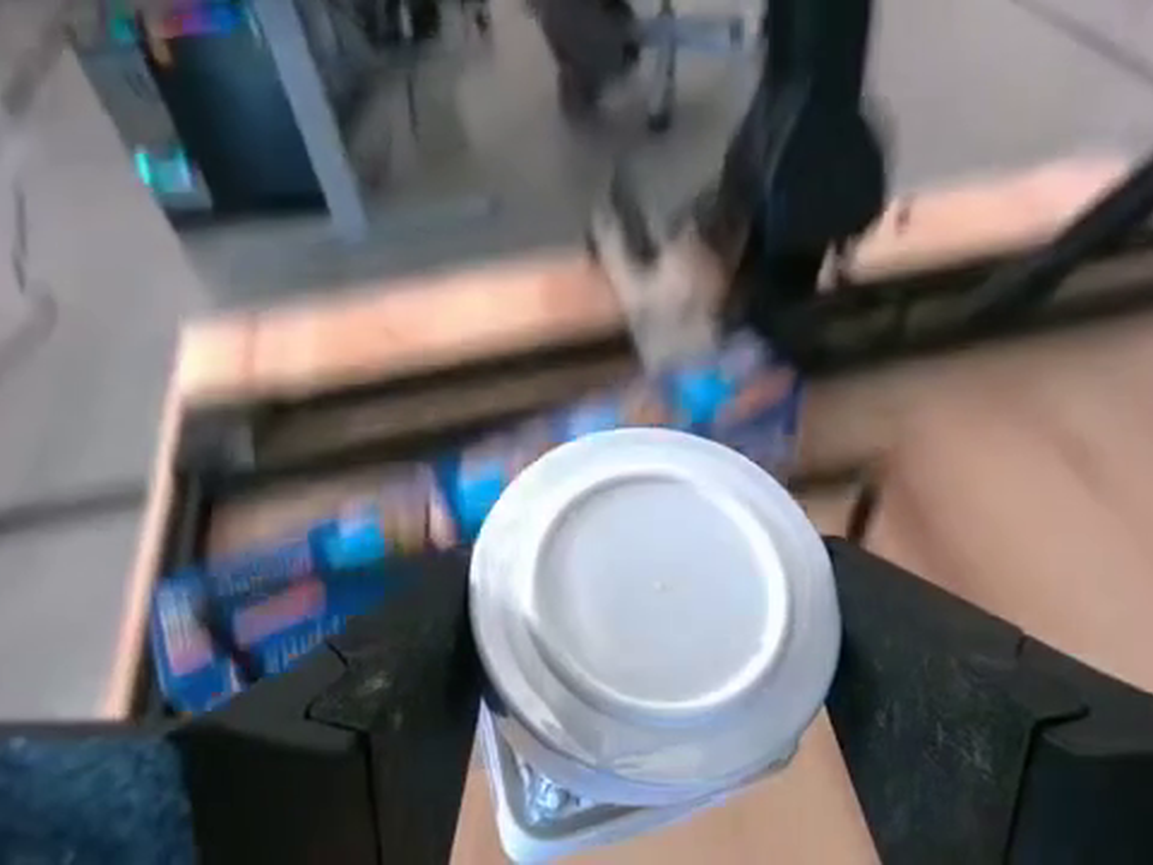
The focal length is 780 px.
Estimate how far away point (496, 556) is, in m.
0.093
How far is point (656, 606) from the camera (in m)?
0.088
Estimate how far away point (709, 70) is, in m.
2.580
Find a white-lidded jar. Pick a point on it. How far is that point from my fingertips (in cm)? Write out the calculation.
Where the fingertips would meet: at (653, 575), depth ~ 11.0 cm
White-lidded jar: at (654, 597), depth ~ 8.8 cm
Forward = object depth - fingertip depth = 8.8 - 11.0 = -2.2 cm
Right of the fingertips ~ -0.2 cm
Down from the fingertips ~ -0.1 cm
Straight-line distance = sqrt(forward**2 + right**2 + down**2) = sqrt((-2.2)**2 + (-0.2)**2 + (-0.1)**2) = 2.2 cm
